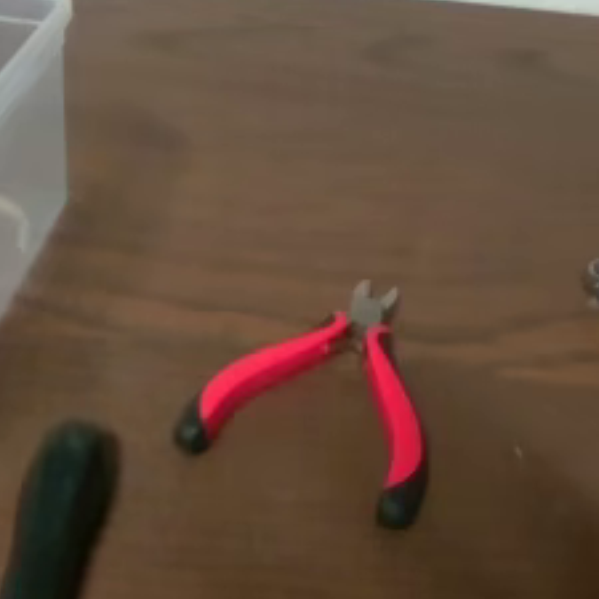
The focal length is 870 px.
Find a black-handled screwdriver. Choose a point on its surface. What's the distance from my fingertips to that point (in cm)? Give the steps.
Where the fingertips would meet: at (352, 508), depth ~ 9.5 cm
Black-handled screwdriver: at (62, 496), depth ~ 25.3 cm
Forward = object depth - fingertip depth = 25.3 - 9.5 = 15.8 cm
Right of the fingertips ~ -8.5 cm
Down from the fingertips ~ 5.5 cm
Distance = sqrt(forward**2 + right**2 + down**2) = sqrt(15.8**2 + (-8.5)**2 + 5.5**2) = 18.8 cm
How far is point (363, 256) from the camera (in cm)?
37.6
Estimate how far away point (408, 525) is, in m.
0.272
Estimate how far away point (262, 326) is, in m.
0.338
